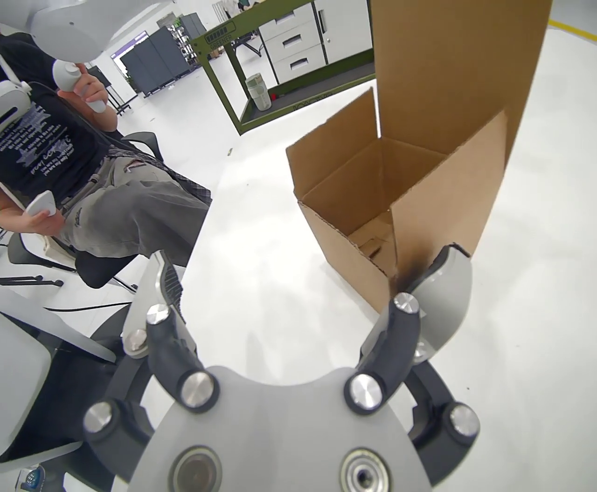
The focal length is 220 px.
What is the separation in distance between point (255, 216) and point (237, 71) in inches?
41.16

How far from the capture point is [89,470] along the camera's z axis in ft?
1.359

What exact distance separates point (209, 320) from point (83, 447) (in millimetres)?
588

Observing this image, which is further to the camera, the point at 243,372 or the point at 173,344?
the point at 243,372

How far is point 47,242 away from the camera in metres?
0.778

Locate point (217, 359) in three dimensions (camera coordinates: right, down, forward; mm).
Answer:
(-64, 109, 200)

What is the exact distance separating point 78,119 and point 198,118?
100.71 inches

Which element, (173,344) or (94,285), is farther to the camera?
(94,285)

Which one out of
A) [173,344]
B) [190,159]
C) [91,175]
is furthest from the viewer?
[190,159]

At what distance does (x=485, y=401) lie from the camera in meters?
0.114

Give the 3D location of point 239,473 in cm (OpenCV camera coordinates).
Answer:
(-1.0, 5.2, 4.7)

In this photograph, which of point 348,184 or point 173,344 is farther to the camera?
point 348,184

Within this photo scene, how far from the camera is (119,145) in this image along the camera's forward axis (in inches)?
28.75

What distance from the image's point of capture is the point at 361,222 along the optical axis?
21.2 centimetres

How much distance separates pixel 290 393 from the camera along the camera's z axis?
59mm

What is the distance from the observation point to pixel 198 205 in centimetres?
56.8

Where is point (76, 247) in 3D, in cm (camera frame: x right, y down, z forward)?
(-62.1, 2.3, 63.8)

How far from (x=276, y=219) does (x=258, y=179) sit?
106 millimetres

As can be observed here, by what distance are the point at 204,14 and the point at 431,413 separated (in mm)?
6109

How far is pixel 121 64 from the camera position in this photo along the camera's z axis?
425.0 centimetres

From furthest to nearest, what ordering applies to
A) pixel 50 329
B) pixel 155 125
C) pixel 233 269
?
pixel 155 125 > pixel 50 329 > pixel 233 269

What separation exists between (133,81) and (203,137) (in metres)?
3.828

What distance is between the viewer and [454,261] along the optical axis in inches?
3.19
